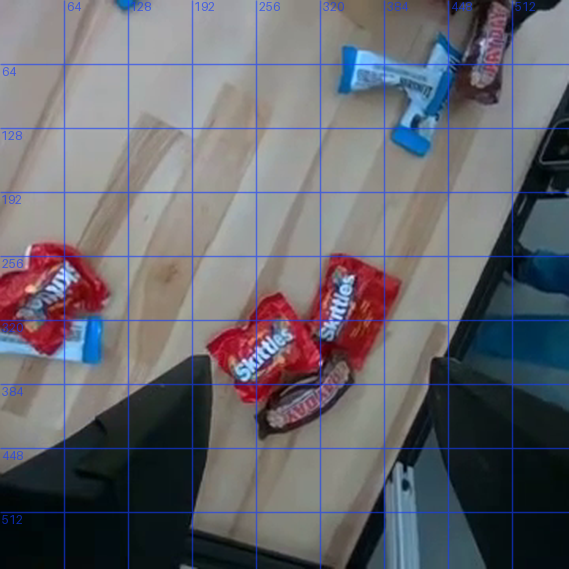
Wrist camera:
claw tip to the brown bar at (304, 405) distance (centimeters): 29.3
